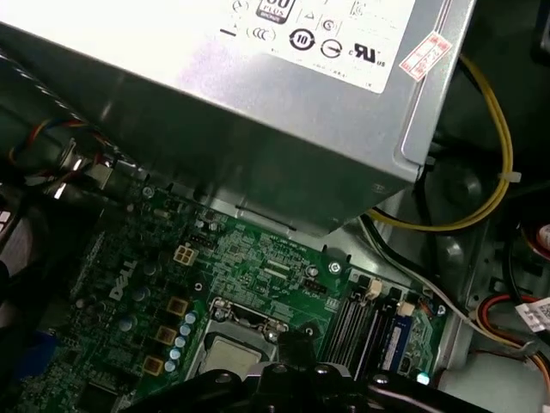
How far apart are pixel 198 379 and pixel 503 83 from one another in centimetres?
19.5

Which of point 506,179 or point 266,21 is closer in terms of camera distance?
point 266,21

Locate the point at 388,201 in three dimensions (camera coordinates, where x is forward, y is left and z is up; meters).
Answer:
(0.241, -0.081, 0.006)

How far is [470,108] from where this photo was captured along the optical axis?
0.648 feet

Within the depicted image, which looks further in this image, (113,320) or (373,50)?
(113,320)

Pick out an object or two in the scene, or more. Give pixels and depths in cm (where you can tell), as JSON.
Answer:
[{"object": "power supply box", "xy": [259, 95], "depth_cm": 8.8}, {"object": "yellow cables", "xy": [503, 129]}]

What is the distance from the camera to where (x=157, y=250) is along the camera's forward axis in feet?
0.723

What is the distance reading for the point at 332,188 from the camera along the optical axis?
0.116 meters

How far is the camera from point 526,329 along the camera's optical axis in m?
0.174

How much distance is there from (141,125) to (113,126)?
30 millimetres

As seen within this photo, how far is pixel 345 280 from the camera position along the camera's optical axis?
8.68 inches

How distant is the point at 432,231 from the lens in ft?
0.602

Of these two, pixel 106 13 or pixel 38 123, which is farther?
pixel 38 123

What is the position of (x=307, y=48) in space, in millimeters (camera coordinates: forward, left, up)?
(91, -9, 44)

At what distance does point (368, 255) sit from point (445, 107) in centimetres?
10.6

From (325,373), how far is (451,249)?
17.3 cm

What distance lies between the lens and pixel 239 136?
4.06 inches

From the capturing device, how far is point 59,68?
106mm
